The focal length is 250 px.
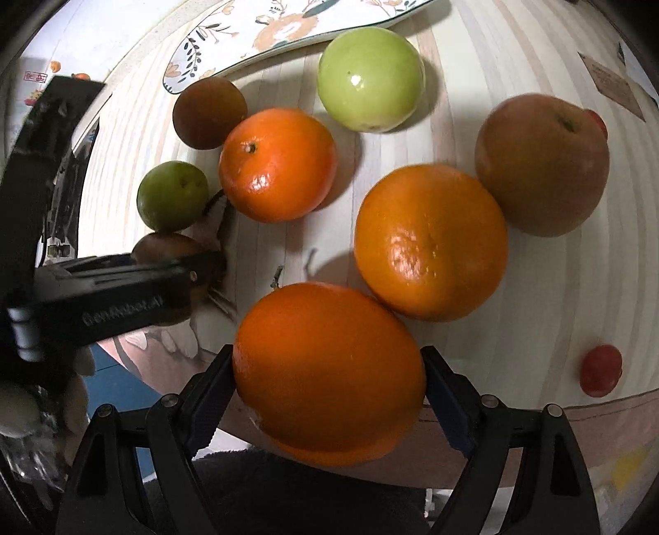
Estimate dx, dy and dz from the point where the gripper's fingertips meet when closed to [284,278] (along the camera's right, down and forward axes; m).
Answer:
(-0.025, -0.037, 0.012)

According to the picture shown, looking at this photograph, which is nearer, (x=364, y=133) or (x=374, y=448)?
(x=374, y=448)

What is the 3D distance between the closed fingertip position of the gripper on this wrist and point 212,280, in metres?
0.09

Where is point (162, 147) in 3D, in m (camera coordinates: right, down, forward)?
(-0.164, -0.130, 0.187)

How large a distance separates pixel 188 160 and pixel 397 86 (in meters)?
0.17

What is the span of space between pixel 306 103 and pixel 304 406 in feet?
0.53

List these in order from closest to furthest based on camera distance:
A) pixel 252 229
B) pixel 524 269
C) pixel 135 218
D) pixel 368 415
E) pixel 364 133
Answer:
pixel 368 415 < pixel 524 269 < pixel 364 133 < pixel 252 229 < pixel 135 218

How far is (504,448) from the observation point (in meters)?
0.04

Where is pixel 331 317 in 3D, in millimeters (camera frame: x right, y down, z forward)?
(1, 13, 84)

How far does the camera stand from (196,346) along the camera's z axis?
0.17 m

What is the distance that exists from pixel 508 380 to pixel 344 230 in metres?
0.12

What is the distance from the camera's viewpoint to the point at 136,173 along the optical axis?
0.686ft

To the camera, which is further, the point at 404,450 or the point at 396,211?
the point at 404,450

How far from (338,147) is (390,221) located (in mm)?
72

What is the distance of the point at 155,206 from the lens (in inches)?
5.04

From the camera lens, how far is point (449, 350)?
0.11 m

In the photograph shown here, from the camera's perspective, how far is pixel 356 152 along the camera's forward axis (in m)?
0.12

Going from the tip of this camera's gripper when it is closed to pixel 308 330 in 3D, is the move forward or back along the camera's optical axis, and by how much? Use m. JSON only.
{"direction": "back", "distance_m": 0.048}

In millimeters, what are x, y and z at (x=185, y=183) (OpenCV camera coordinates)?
(-89, -60, 133)

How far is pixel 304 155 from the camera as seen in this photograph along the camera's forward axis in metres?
0.10

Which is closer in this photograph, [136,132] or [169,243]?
[169,243]

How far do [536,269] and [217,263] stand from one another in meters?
0.18

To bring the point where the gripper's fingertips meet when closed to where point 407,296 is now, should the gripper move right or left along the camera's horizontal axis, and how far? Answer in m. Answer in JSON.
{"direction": "right", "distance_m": 0.026}

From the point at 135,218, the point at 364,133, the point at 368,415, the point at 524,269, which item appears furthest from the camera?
the point at 135,218

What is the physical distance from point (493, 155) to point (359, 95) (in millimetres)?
61

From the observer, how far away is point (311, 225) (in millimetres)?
133

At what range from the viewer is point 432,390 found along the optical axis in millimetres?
87
